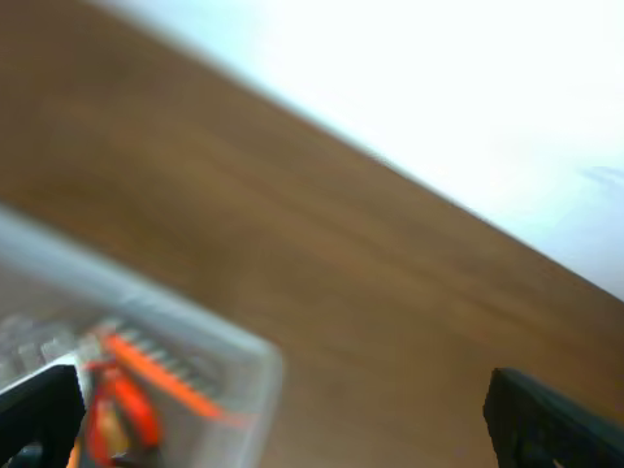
What's the range from the camera to the point at (100, 144)? Give it in millimetres. Leave out the unit.
396
From where the camera stands, is the point at (116, 241) or the point at (64, 437) closer?
point at (64, 437)
How far is the point at (141, 247) from me, looking through this camera? Give it in millimetres. Leave out the unit.
379
